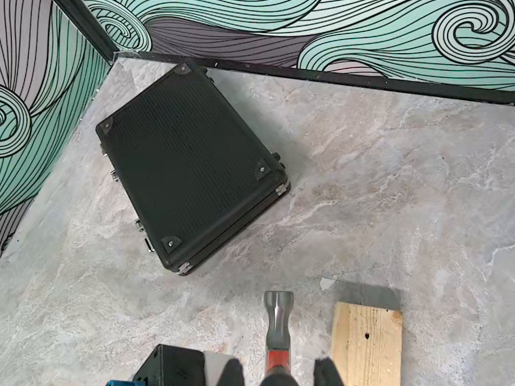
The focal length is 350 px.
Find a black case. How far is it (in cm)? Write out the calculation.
Location: (200, 175)
Edge pixels: (133, 205), (241, 119)
Apparent span = √((241 - 133)² + (205 - 119)²) = 138 px
Real span ≈ 20.4 cm
Distance = focal length × real span / apparent span = 350 × 20.4 / 138 = 51.7 cm
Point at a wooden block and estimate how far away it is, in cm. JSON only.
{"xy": [367, 331], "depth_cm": 40.6}
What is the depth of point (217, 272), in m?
0.515
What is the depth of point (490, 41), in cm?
50.2
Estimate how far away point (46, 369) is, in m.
0.514
